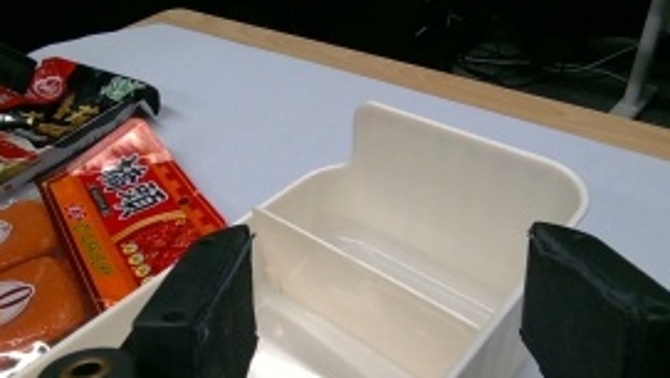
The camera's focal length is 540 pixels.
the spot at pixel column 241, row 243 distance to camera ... 9.3 cm
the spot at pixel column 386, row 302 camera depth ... 21.9 cm
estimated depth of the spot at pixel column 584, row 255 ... 8.3 cm
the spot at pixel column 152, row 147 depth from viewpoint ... 39.3 cm
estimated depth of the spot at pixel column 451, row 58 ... 195.8 cm
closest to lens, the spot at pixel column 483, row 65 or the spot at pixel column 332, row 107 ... the spot at pixel column 332, row 107
